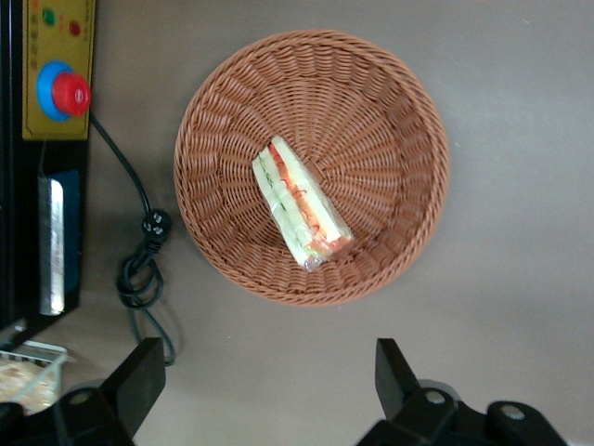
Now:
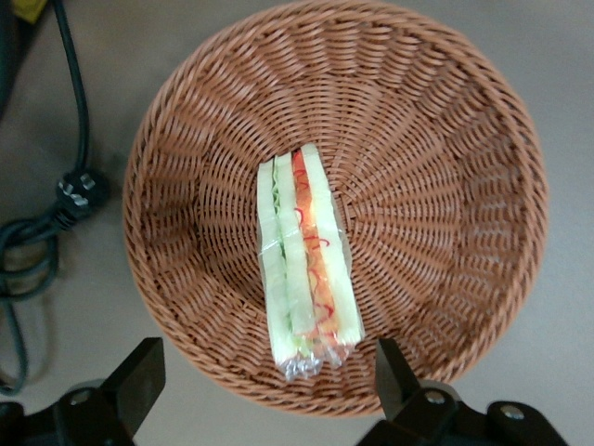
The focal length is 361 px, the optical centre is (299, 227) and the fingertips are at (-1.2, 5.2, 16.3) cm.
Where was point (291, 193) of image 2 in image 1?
[276, 171]
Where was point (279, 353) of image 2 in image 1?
[300, 260]
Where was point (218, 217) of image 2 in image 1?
[242, 205]
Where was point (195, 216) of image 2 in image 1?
[228, 211]
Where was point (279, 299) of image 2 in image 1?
[289, 233]
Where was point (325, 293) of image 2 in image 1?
[311, 218]
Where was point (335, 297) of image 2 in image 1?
[318, 218]
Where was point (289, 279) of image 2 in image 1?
[291, 220]
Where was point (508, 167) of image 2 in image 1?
[421, 131]
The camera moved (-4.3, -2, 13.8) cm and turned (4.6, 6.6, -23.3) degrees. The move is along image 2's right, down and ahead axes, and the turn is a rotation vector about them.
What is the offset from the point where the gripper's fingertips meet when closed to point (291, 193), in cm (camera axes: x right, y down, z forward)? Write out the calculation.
Match in image 1: (276, 171)
Lens distortion: small
Without the rotation = (276, 171) rotated by (-4.6, -6.6, 23.3) degrees = (254, 186)
Disparity in x = 254 - 291 = -37 px
Pixels from centre = 254 - 299 = -45 px
Depth = (focal length * move right - pixels from centre * move ahead) / disparity = (361 * (-4.3) - (-45) * 13.8) / (-37) = (-1552.3 - (-621)) / (-37) = -931.3 / (-37) = 25.2 cm
Right of the camera = (x - centre x) * depth / focal length = (291 - 299) * 25.2 / 361 = -0.6 cm
Down from the camera = (y - centre y) * depth / focal length = (193 - 227) * 25.2 / 361 = -2.4 cm
From the fingertips = (right, down, depth) - fingertips = (-0.6, -2.4, 25.2) - (-1.2, 5.2, 16.3) = (0.6, -7.6, 8.9) cm
Between the fingers? no
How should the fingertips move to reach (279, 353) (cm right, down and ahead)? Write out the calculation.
Match in image 1: (300, 260)
Lens distortion: small
Without the rotation = (300, 260) rotated by (-4.6, -6.6, 23.3) degrees = (240, 278)
Disparity in y = 278 - 353 = -75 px
Pixels from centre = 278 - 227 = 51 px
Depth = (focal length * move down - pixels from centre * move ahead) / disparity = (361 * (-2) - 51 * 13.8) / (-75) = (-722 - 703.8) / (-75) = -1425.8 / (-75) = 19.0 cm
Right of the camera = (x - centre x) * depth / focal length = (279 - 299) * 19.0 / 361 = -1.1 cm
Down from the camera = (y - centre y) * depth / focal length = (353 - 227) * 19.0 / 361 = 6.6 cm
From the fingertips = (right, down, depth) - fingertips = (-1.1, 6.6, 19.0) - (-1.2, 5.2, 16.3) = (0.1, 1.4, 2.7) cm
Between the fingers? no
